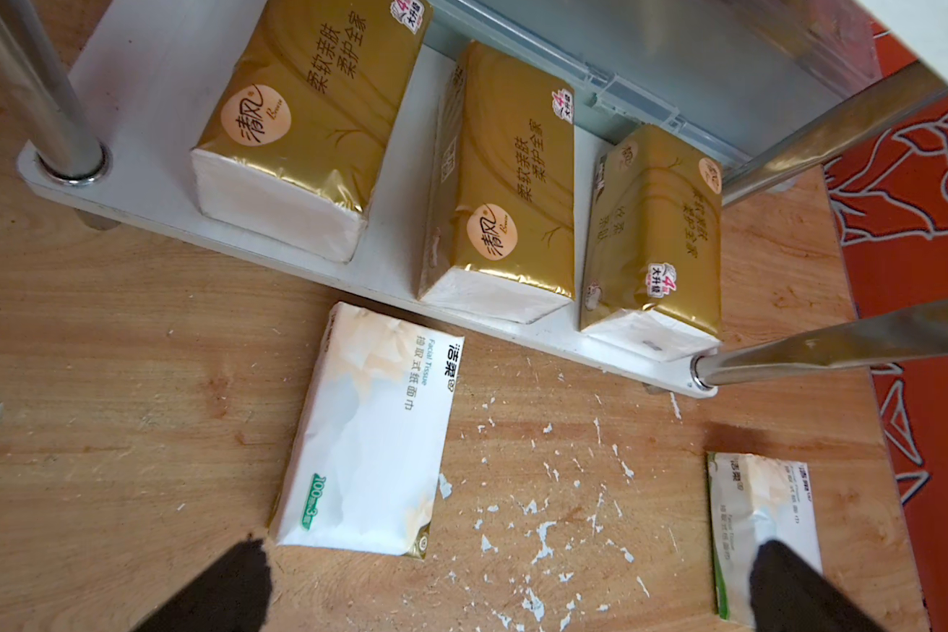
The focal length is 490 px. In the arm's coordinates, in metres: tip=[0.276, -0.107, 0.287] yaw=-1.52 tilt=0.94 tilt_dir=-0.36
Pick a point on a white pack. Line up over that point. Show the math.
White pack: pixel (358, 492)
Going straight down, the gripper lands at: (321, 512)
Offset right in the picture ≈ 0.019 m
Offset up in the picture ≈ 0.010 m
Picture right, in the arm's axes = (cos(yaw), sin(yaw)) = (cos(-1.52), sin(-1.52)) = (0.051, -0.999)
Picture up, in the arm's axes = (-sin(yaw), cos(yaw)) = (0.999, 0.051)
Move = offset right × picture right + offset up × picture up = 0.019 × (0.051, -0.999) + 0.010 × (0.999, 0.051) = (0.011, -0.018) m
Target = tip + move = (0.276, -0.107) + (0.011, -0.018) = (0.287, -0.125) m
Distance to move = √(0.011² + (-0.018)²) = 0.021 m
Lined up already (within 0.02 m)? 0.021 ≥ 0.02, so no
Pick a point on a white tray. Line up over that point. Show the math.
White tray: pixel (150, 74)
Going straight down, the gripper lands at: (321, 512)
Offset right in the picture ≈ -0.127 m
Offset up in the picture ≈ 0.227 m
Picture right, in the arm's axes = (cos(yaw), sin(yaw)) = (cos(-1.52), sin(-1.52)) = (0.051, -0.999)
Picture up, in the arm's axes = (-sin(yaw), cos(yaw)) = (0.999, 0.051)
Move = offset right × picture right + offset up × picture up = -0.127 × (0.051, -0.999) + 0.227 × (0.999, 0.051) = (0.220, 0.138) m
Target = tip + move = (0.276, -0.107) + (0.220, 0.138) = (0.496, 0.031) m
Distance to move = √(0.220² + 0.138²) = 0.260 m
Lined up already (within 0.02 m)? 0.260 ≥ 0.02, so no
